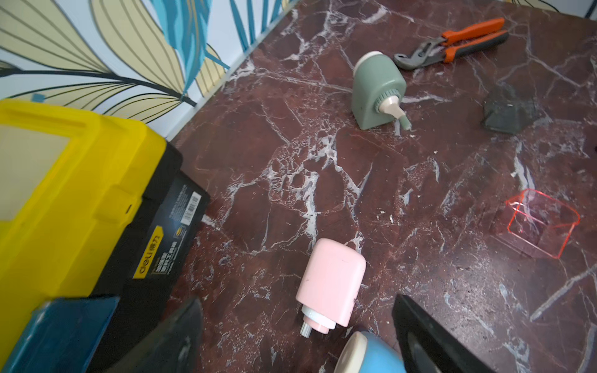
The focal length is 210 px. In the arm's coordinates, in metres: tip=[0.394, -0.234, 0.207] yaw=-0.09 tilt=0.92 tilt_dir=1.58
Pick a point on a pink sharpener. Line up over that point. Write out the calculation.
Pink sharpener: pixel (332, 284)
Going straight down, the gripper lands at: (313, 296)
Error right in the picture ≈ 0.018 m
Error up in the picture ≈ 0.009 m
Picture right, in the arm's axes = (cos(yaw), sin(yaw)) = (cos(-0.09), sin(-0.09)) = (0.996, -0.090)
Picture up, in the arm's axes = (-sin(yaw), cos(yaw)) = (0.090, 0.996)
Move = error right * picture right + error up * picture up = 0.018 * (0.996, -0.090) + 0.009 * (0.090, 0.996) = (0.019, 0.007) m
New position = tip + move = (0.394, -0.234) + (0.019, 0.007) = (0.413, -0.227) m
Distance to move = sqrt(0.019^2 + 0.007^2) = 0.02025 m
Lined up already (within 0.02 m)? 0.02025 >= 0.02, so no
